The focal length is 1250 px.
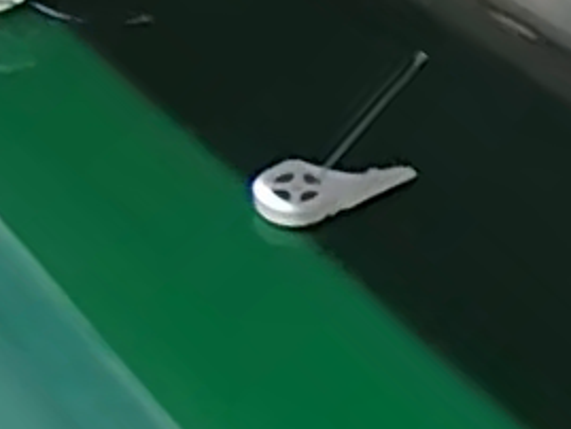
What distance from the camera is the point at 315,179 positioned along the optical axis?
0.711m

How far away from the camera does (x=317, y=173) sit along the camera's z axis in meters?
0.716

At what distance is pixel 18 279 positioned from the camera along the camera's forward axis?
649mm

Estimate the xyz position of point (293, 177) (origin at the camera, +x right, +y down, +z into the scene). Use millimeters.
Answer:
(5, -21, 710)

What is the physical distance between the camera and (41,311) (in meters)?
0.634

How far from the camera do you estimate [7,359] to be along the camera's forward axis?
0.610 metres

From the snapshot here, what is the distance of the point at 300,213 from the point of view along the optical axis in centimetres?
70.3

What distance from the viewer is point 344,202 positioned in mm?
720

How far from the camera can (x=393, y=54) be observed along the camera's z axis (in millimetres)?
1578

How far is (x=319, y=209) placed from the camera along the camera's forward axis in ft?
2.315
